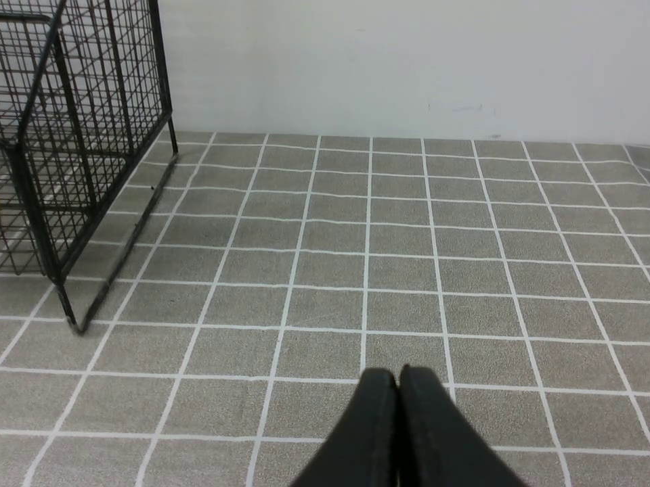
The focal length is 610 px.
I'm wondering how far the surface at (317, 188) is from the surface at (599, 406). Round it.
about 11 in
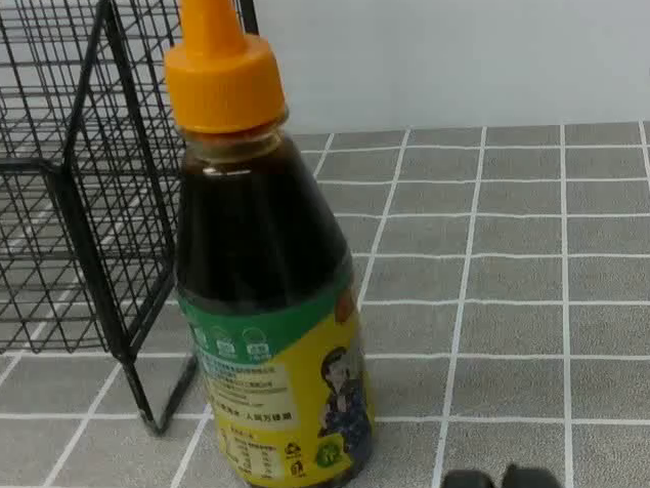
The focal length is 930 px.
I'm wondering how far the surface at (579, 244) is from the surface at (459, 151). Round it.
about 5 in
